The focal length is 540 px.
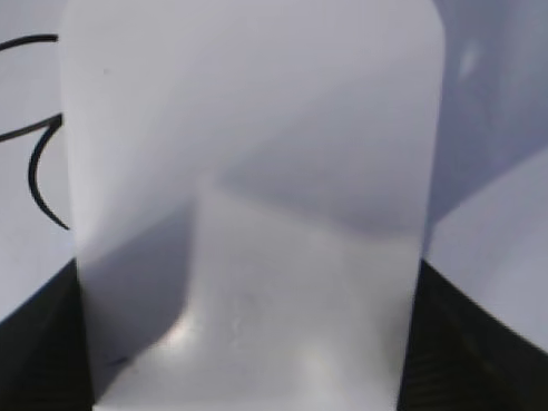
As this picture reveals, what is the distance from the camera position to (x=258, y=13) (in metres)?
0.088

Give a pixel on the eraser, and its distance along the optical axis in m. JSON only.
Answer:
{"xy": [253, 145], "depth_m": 0.095}

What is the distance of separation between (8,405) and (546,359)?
0.238 ft

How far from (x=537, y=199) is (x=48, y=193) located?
4.95 inches

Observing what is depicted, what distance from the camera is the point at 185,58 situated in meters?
0.089

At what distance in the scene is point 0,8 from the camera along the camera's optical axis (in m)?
0.115

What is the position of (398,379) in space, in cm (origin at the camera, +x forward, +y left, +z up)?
(10.9, -2.4, -3.3)

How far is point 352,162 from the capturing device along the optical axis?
97 millimetres

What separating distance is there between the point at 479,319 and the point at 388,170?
1.10 inches

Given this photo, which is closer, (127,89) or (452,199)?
(127,89)

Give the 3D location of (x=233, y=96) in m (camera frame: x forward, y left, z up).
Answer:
(0.092, 0.007, 0.019)

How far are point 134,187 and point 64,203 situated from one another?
0.175 ft

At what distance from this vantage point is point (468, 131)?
13.5cm

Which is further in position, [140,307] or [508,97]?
[508,97]

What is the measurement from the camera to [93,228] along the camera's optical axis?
0.097 metres

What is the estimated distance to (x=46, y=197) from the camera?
0.456 ft

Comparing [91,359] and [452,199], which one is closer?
[91,359]

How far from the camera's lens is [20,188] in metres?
0.138
